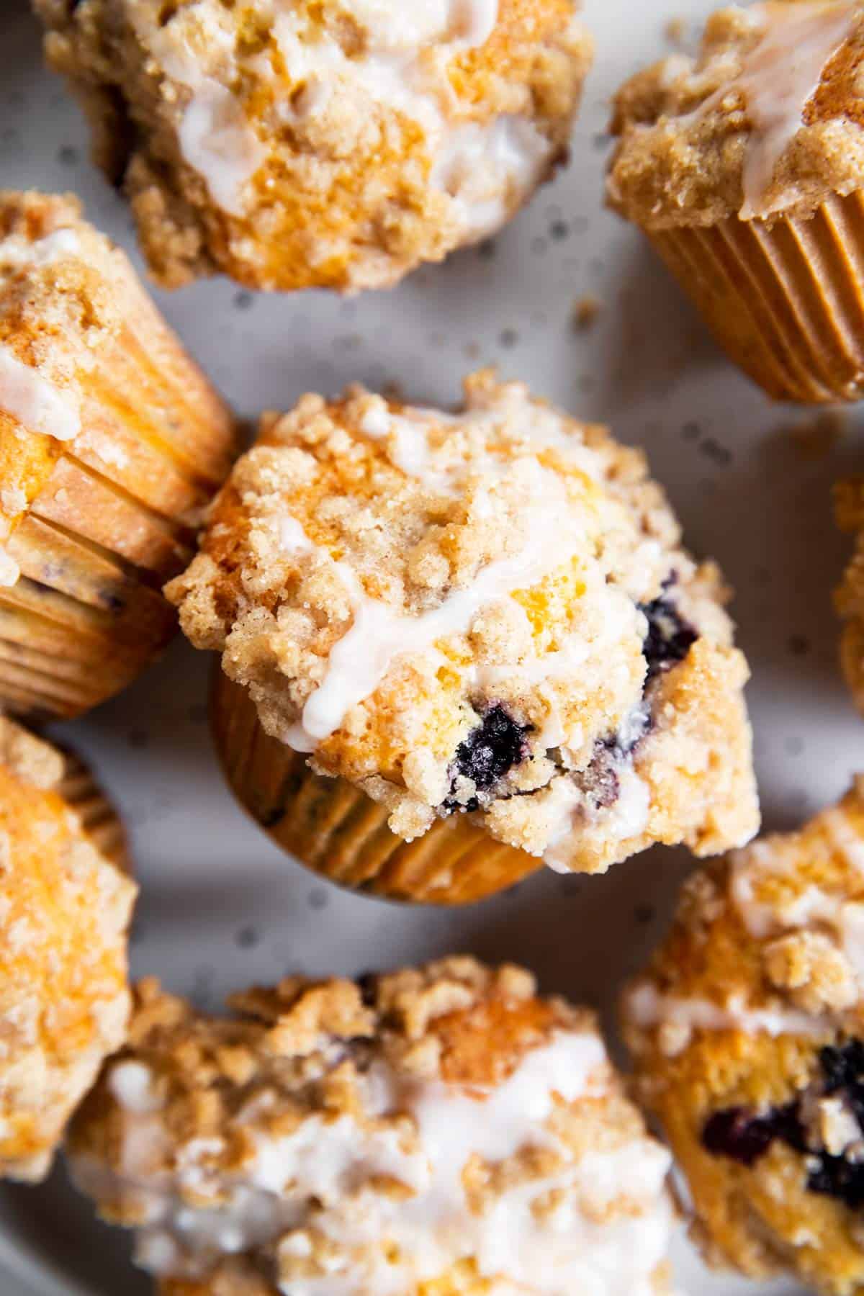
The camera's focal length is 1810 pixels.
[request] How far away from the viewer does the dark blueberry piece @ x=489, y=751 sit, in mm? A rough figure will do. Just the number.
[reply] 233
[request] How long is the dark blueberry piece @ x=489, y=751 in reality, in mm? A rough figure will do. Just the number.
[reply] 14
